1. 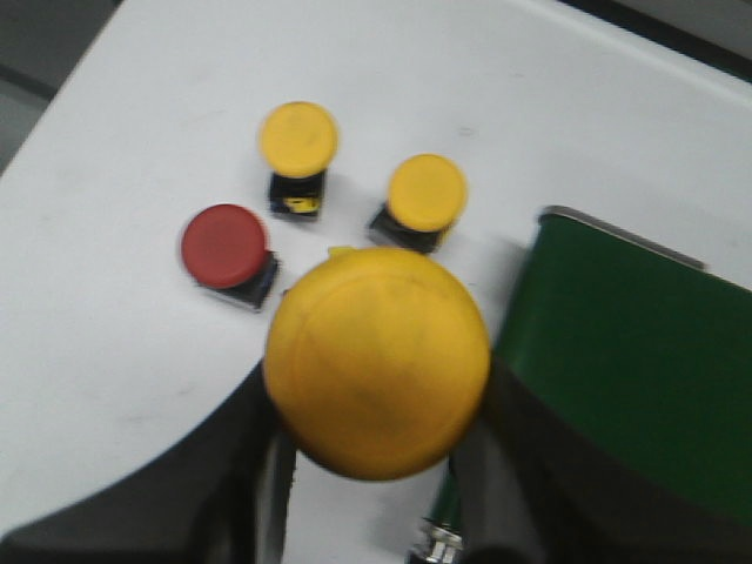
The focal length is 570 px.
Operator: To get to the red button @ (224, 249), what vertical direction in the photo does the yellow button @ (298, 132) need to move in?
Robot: Down
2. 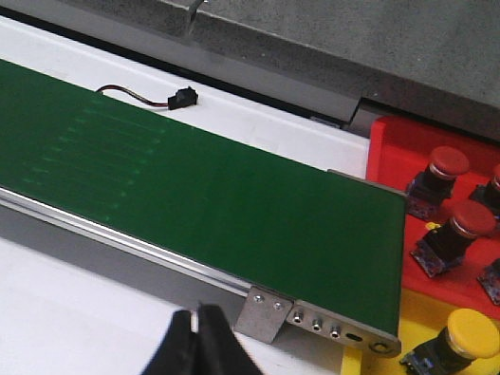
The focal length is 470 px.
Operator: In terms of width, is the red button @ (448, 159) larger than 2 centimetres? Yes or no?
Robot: Yes
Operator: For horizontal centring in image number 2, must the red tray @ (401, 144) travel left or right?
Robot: Left
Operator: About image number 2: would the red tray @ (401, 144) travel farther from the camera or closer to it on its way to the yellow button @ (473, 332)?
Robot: Closer
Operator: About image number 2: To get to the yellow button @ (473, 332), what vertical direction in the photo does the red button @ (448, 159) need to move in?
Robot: Down
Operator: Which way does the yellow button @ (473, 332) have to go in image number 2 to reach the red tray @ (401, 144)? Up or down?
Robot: Up
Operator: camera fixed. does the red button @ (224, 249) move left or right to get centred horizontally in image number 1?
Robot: Right
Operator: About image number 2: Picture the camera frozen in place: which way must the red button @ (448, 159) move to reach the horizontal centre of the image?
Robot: Left
